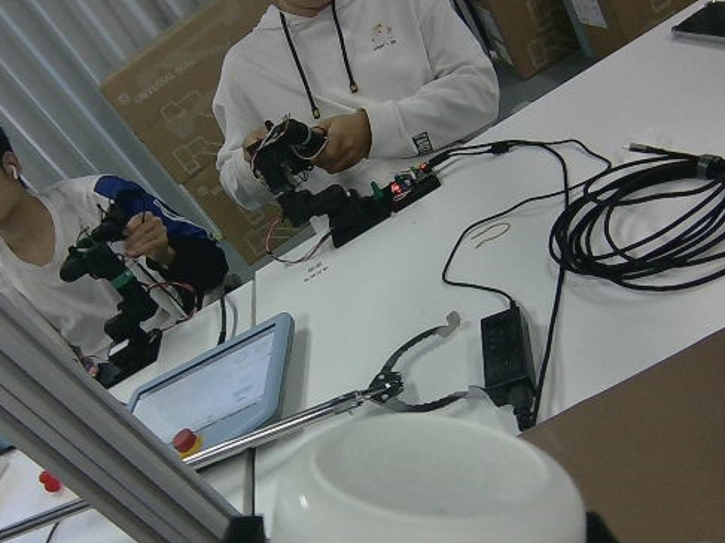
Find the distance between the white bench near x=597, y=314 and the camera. 71.3cm
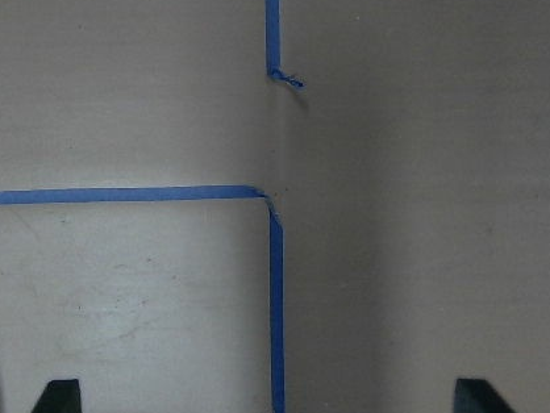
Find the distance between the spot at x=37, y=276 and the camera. 45.7cm
